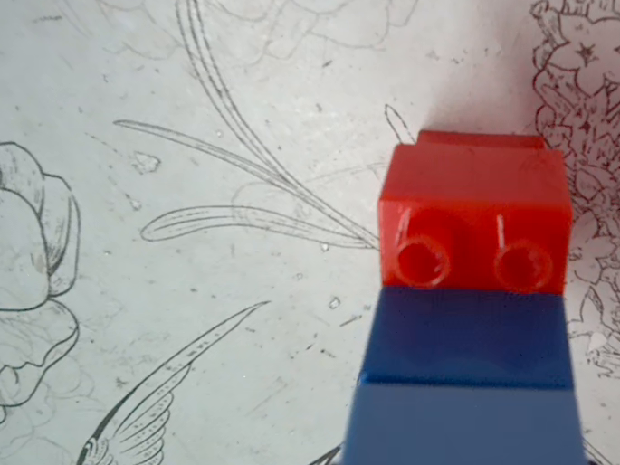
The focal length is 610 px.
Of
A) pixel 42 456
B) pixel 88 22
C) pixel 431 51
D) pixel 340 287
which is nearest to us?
pixel 431 51

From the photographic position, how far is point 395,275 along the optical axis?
106 mm

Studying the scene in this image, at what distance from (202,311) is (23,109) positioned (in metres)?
0.07

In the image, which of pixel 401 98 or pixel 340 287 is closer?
pixel 401 98

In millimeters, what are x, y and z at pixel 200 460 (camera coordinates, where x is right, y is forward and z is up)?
(-35, 245, -74)

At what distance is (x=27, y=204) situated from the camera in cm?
19.9

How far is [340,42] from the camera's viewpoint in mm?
146

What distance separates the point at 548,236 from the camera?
9.6 centimetres

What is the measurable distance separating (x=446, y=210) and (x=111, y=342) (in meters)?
0.15

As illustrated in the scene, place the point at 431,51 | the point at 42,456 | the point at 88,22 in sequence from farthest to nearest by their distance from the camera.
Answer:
the point at 42,456 → the point at 88,22 → the point at 431,51

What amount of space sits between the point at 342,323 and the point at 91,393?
0.312 feet

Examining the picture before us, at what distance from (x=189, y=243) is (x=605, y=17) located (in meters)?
0.13

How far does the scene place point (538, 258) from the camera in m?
0.10

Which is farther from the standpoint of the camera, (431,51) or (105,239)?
(105,239)

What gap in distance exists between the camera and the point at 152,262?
0.653ft

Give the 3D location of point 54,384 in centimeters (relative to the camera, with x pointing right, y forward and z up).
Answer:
(-8.1, 24.0, -4.5)

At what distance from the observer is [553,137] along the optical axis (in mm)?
143

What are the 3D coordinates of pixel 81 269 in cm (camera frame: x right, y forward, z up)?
(-6.4, 20.7, -0.8)

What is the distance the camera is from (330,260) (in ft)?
0.60

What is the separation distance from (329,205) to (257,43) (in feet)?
0.15

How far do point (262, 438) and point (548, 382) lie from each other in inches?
6.23

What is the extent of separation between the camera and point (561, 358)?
89 mm
